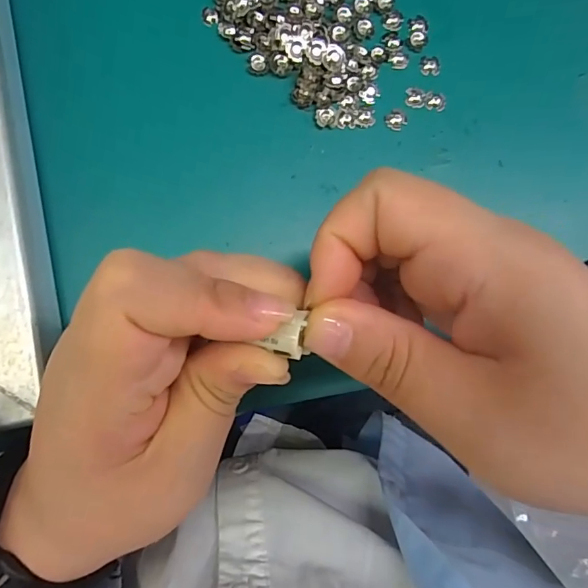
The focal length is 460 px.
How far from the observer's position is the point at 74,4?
0.210m

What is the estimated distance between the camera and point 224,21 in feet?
0.697

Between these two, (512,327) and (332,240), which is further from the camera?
(332,240)

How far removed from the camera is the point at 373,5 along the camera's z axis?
8.71 inches

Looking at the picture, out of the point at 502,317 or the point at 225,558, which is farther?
the point at 225,558

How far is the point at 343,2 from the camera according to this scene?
0.718 feet

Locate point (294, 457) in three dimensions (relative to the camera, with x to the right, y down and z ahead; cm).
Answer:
(0.0, 10.6, 29.6)

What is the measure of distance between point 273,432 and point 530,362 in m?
0.329

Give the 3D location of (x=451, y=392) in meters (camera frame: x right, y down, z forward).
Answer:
(0.039, 0.024, 0.113)

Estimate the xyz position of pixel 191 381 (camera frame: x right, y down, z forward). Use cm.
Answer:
(-3.0, 2.6, 13.4)

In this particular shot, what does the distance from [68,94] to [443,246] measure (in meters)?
0.181

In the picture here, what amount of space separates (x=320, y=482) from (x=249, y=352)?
18.5 cm

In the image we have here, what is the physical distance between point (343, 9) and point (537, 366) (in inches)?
7.57

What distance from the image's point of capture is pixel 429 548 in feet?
0.661

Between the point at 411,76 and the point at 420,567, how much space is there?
22.6 centimetres

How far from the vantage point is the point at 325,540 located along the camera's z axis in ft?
0.775

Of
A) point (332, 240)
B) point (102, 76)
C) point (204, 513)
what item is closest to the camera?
point (332, 240)

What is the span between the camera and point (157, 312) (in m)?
0.103

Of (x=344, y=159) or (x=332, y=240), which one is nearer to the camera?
(x=332, y=240)

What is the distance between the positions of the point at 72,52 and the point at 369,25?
13.7cm

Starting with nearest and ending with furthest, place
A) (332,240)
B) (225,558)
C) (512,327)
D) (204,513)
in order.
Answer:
(512,327)
(332,240)
(225,558)
(204,513)

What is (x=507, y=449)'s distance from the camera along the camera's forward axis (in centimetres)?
10.4

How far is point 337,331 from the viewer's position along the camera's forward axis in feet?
0.406
